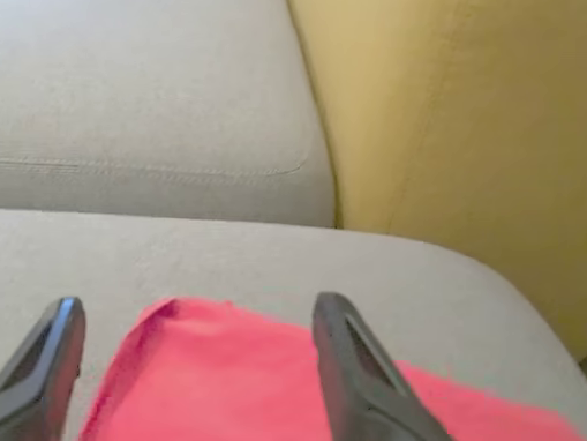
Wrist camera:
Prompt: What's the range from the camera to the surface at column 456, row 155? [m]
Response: 0.492 m

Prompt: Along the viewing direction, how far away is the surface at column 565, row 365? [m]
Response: 0.373 m

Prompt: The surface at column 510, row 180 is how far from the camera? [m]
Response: 0.502 m

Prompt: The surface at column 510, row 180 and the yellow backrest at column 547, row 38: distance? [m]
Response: 0.115 m

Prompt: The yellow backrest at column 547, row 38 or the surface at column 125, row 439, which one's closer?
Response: the surface at column 125, row 439

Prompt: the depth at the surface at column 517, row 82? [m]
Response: 0.452 m

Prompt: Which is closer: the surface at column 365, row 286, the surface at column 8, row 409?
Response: the surface at column 8, row 409

